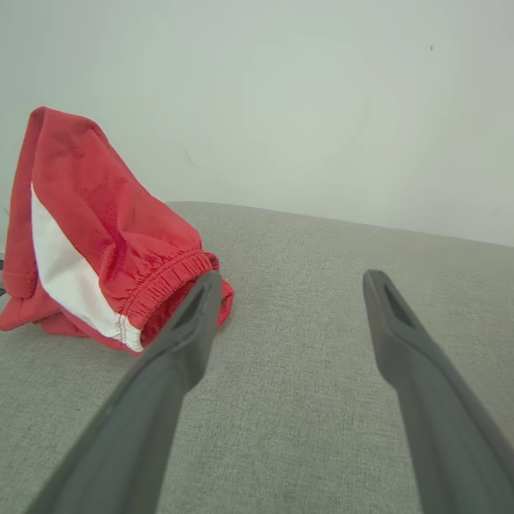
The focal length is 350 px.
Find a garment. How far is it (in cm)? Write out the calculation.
Location: (108, 259)
Edge pixels: (9, 216), (203, 250)
Size in pixels = sqrt((203 - 9)**2 + (250 - 216)**2) = 197 px
Real size ~ 14.1 cm
Depth = focal length * real size / size in pixels = 350 * 14.1 / 197 = 25.1 cm
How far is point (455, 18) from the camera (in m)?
0.51
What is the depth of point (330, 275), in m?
0.35
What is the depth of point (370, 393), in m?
0.23
